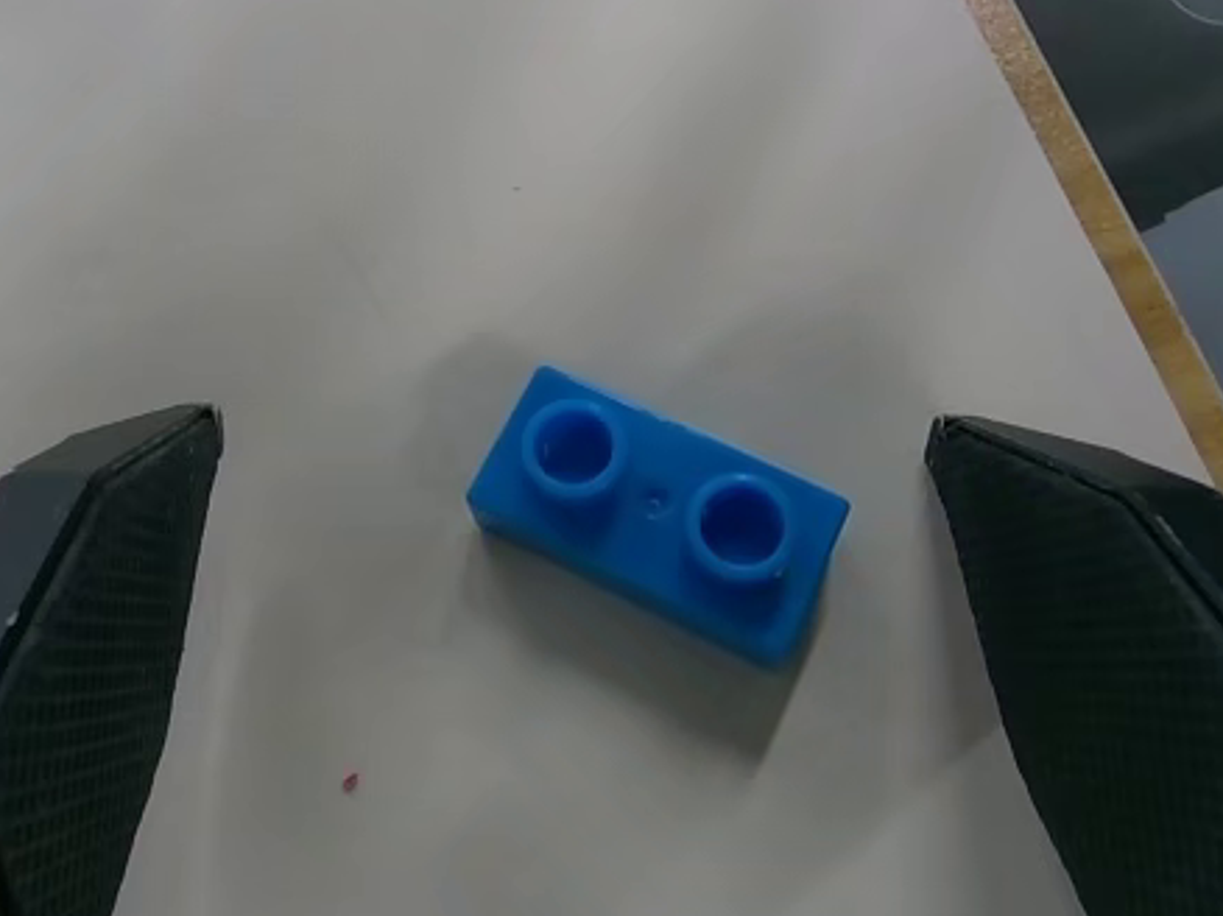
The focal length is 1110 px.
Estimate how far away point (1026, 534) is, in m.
0.089
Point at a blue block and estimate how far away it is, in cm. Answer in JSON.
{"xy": [713, 537], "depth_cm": 9.8}
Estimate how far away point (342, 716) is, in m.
0.105
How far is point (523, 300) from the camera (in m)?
0.119
